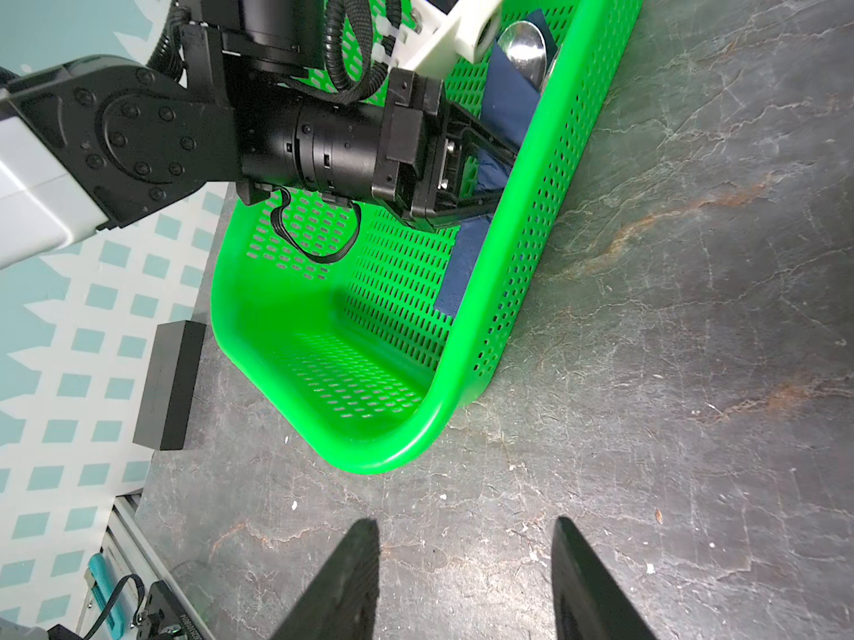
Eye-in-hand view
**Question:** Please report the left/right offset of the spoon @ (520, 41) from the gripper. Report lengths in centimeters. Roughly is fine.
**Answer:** right 4 cm

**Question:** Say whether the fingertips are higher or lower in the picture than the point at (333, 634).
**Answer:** higher

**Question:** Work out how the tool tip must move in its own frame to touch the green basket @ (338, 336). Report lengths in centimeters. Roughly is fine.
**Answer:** left 11 cm / down 8 cm / forward 25 cm

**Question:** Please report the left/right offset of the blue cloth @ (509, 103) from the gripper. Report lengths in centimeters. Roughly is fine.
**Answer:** right 3 cm

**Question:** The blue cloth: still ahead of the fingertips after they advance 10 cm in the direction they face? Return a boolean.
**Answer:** true

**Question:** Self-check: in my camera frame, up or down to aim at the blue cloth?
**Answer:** up

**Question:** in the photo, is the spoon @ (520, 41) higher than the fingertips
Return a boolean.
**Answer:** true

